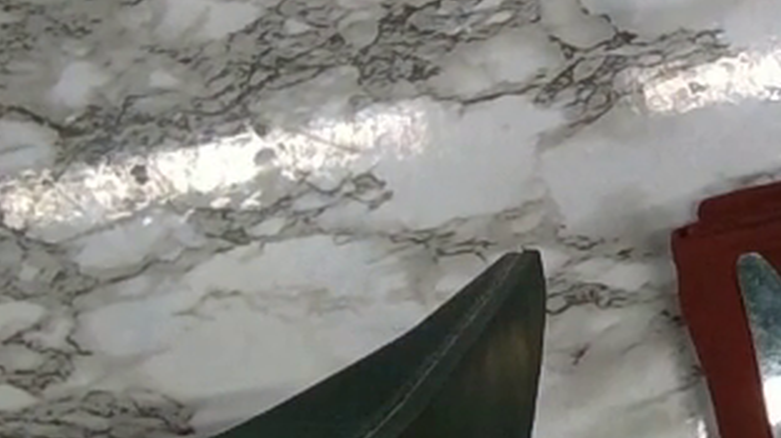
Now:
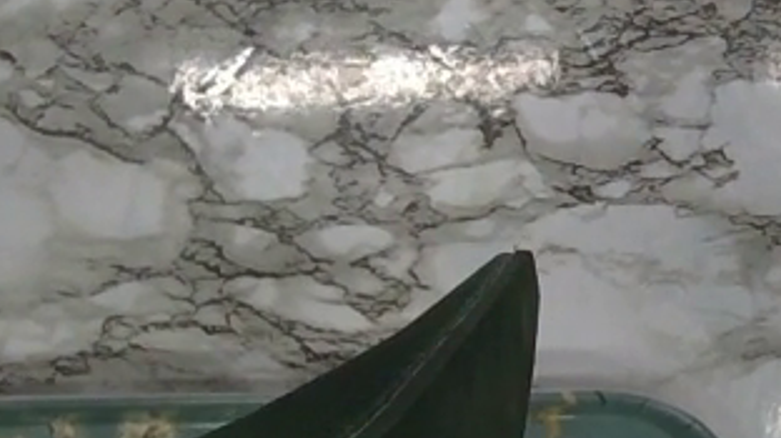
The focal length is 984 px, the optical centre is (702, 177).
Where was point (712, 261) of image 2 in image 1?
[380, 282]
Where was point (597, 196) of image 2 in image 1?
[251, 236]
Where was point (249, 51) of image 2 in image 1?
out of view
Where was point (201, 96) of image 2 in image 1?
out of view
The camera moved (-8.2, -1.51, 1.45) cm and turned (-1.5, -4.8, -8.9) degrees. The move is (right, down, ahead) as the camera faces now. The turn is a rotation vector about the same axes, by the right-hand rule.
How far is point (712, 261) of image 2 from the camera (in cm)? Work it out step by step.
In image 1: (380, 282)
Lens distortion: small
Corrected for the turn = (380, 282) rotated by (1.5, 4.8, 8.9) degrees = (459, 210)
Disparity in x = 459 - 712 = -253 px
Pixels from centre = 459 - 702 = -243 px
Depth = (focal length * move right - pixels from centre * move ahead) / disparity = (984 * (-8.2) - (-243) * 1.45) / (-253) = (-8068.8 - (-352.35)) / (-253) = -7716.45 / (-253) = 30.5 cm
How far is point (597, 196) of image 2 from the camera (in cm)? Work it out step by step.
In image 1: (251, 236)
Lens distortion: small
Corrected for the turn = (251, 236) rotated by (1.5, 4.8, 8.9) degrees = (346, 147)
Disparity in x = 346 - 597 = -251 px
Pixels from centre = 346 - 702 = -356 px
Depth = (focal length * move right - pixels from centre * move ahead) / disparity = (984 * (-8.2) - (-356) * 1.45) / (-251) = (-8068.8 - (-516.2)) / (-251) = -7552.6 / (-251) = 30.1 cm
